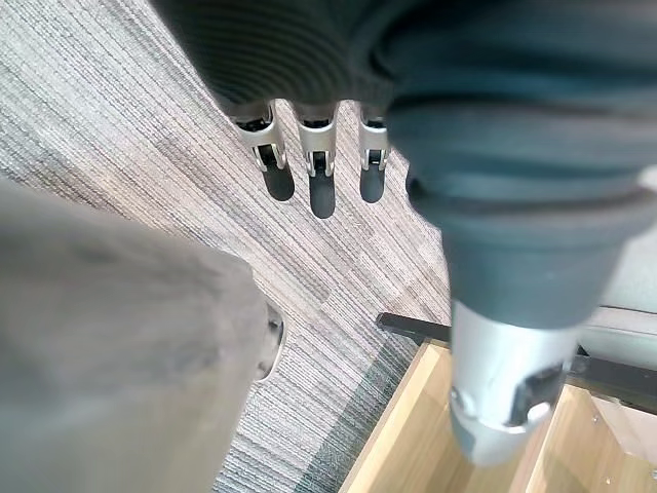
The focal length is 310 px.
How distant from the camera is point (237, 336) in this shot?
0.101 metres

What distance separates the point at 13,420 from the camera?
7.1 cm

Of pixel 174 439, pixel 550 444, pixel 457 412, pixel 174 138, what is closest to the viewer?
pixel 457 412

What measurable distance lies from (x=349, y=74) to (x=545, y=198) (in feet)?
0.142

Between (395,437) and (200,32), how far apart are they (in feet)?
1.439

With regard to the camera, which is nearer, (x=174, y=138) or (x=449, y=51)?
(x=449, y=51)

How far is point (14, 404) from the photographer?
73mm

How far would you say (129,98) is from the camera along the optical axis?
327mm

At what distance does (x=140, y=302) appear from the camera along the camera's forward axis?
10.5cm

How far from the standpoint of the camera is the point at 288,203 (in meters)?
0.423

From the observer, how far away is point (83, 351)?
0.296 feet

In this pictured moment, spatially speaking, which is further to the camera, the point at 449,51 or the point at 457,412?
the point at 457,412

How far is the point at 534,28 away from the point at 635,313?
2.121 feet

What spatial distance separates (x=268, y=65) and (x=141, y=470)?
4.60 inches

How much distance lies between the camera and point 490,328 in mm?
58

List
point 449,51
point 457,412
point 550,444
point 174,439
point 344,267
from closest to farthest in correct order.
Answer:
point 449,51, point 457,412, point 174,439, point 550,444, point 344,267

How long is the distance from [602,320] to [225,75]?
0.669 meters

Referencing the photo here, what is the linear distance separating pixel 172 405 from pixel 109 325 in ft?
0.111

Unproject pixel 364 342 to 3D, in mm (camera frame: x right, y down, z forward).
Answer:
(44, 138, 491)

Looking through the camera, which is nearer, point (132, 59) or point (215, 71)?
point (215, 71)

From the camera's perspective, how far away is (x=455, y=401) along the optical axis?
71mm

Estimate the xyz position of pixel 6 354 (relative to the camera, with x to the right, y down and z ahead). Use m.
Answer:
(-0.083, 0.025, 0.076)

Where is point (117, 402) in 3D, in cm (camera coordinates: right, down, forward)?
(-6.4, 4.3, 9.1)
